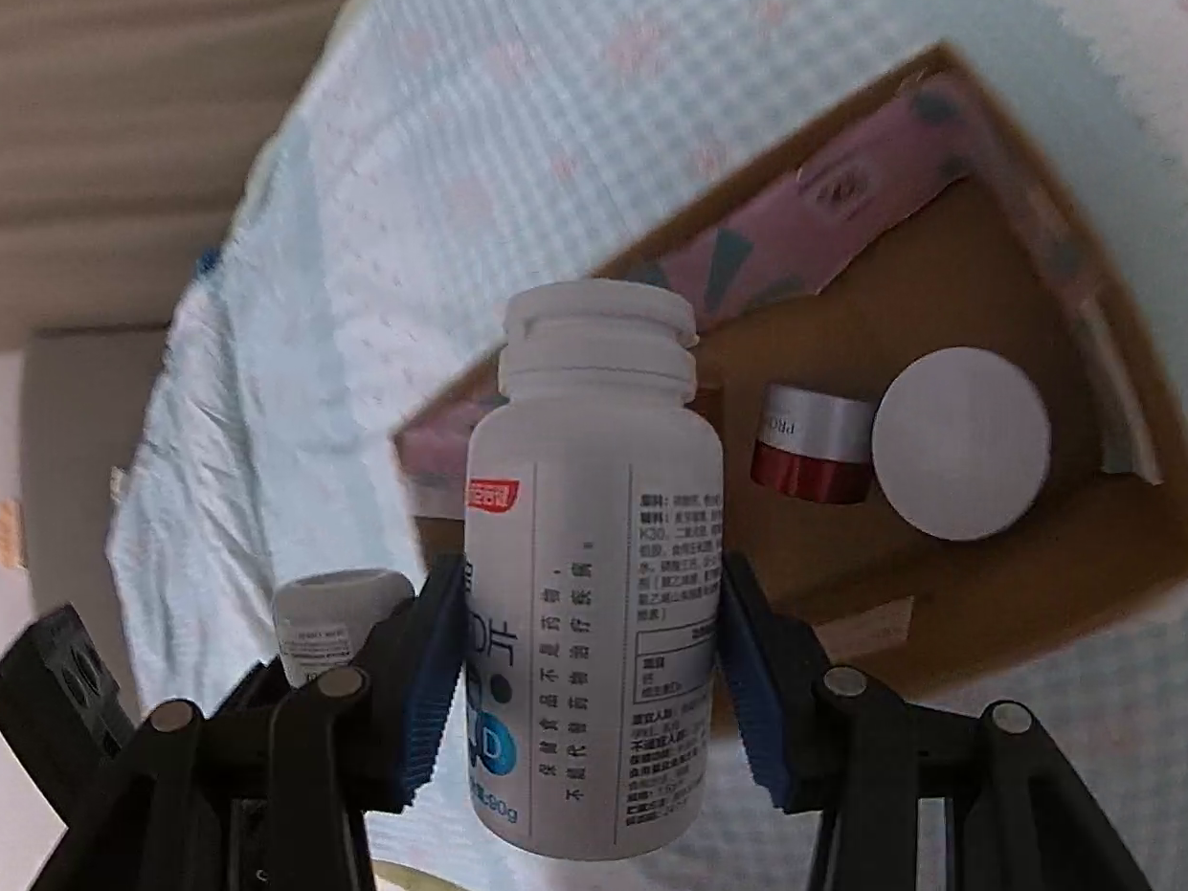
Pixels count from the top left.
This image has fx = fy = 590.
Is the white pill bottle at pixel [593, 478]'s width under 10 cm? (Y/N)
Y

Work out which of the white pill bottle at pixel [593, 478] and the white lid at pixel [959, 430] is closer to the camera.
Between the white pill bottle at pixel [593, 478] and the white lid at pixel [959, 430], the one that comes first in depth is the white pill bottle.

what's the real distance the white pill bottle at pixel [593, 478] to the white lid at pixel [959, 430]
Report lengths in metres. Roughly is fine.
The distance separating the white pill bottle at pixel [593, 478] and the white lid at pixel [959, 430] is roughly 0.15 m.

